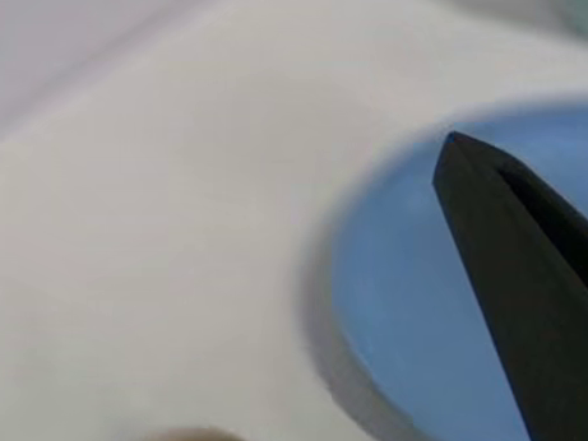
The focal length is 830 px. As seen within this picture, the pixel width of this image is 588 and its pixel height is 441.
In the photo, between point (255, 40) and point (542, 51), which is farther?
point (255, 40)

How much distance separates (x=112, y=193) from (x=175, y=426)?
0.157 m

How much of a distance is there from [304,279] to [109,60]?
0.804 ft

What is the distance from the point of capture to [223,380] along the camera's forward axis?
35.6 cm

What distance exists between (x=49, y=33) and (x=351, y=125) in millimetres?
202

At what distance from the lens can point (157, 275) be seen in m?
0.403

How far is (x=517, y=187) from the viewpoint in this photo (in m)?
0.118

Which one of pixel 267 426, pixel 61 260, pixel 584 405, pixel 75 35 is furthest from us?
pixel 75 35

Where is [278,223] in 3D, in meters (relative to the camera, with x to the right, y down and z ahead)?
(-0.009, 0.002, 0.416)

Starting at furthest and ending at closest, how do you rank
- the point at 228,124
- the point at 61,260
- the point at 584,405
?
1. the point at 228,124
2. the point at 61,260
3. the point at 584,405

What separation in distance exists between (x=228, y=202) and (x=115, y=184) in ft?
0.228

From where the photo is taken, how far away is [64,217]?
1.447ft

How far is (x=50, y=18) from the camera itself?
1.650ft

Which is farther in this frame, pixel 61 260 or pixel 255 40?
pixel 255 40

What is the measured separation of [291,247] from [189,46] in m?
0.202

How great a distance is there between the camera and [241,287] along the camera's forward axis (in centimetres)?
39.1

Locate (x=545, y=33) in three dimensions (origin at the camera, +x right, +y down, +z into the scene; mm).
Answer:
(133, -103, 492)

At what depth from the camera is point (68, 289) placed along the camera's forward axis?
0.403 m

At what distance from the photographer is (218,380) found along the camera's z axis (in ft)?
1.167

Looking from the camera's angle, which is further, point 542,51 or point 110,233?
point 542,51

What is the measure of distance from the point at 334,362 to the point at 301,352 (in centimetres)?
1.5

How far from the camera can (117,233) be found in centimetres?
42.7

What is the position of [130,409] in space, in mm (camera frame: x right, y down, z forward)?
(-70, 82, 350)
